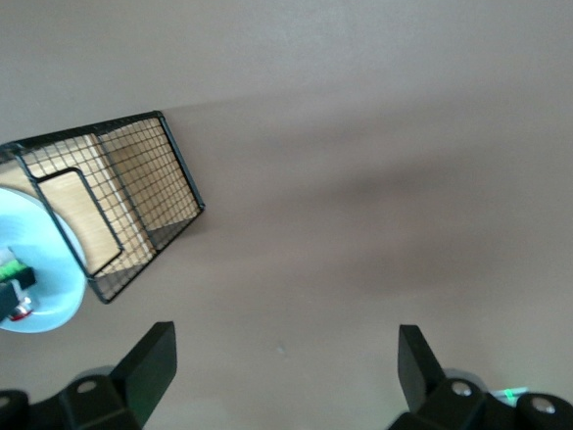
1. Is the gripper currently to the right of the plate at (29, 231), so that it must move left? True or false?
true
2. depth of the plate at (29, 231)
0.423 meters
